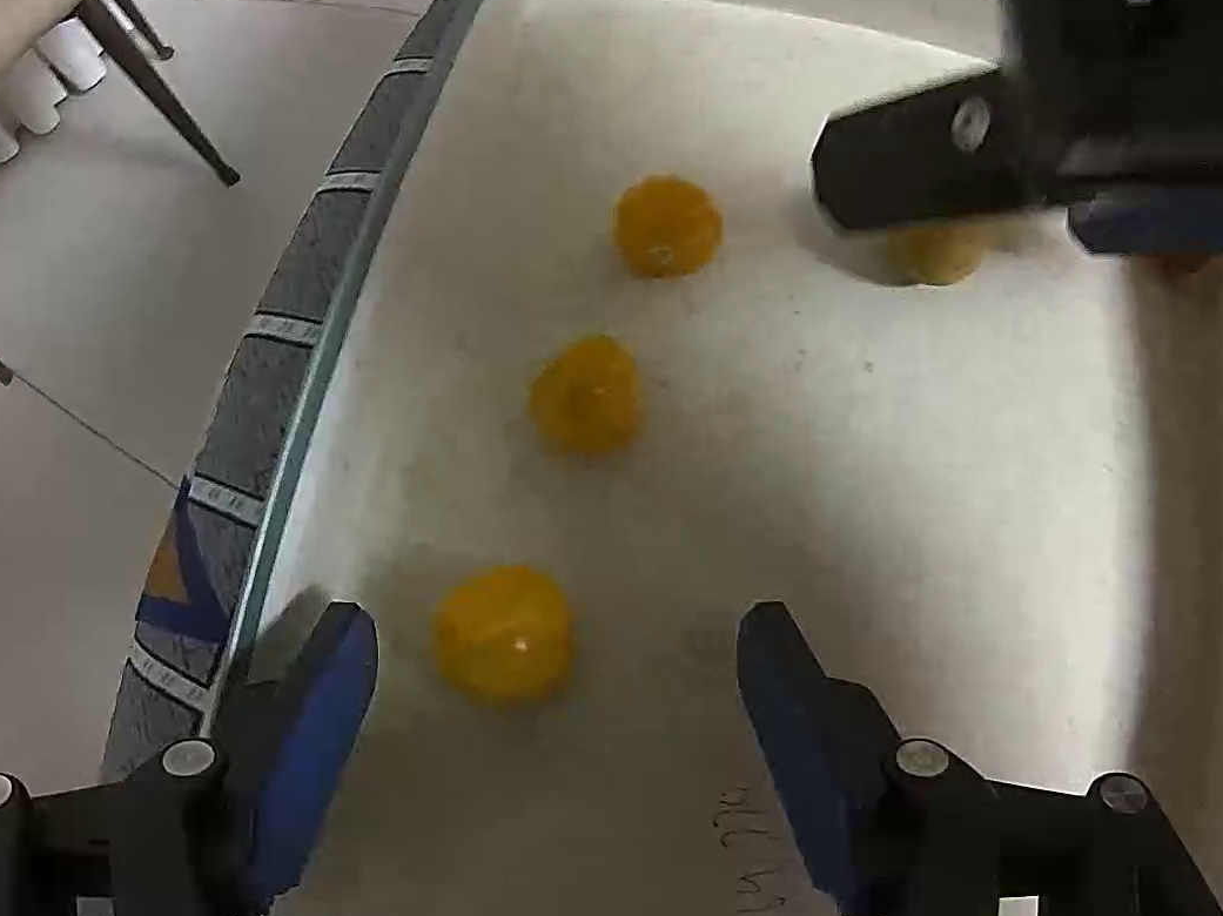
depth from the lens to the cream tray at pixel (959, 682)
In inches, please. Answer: 4.7 inches
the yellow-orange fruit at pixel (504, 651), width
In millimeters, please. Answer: 24 millimeters
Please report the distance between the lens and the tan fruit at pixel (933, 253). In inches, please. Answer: 5.2 inches
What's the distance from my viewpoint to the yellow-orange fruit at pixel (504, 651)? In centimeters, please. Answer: 11.1 centimeters
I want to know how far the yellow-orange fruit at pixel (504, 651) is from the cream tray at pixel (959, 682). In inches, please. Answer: 3.4 inches
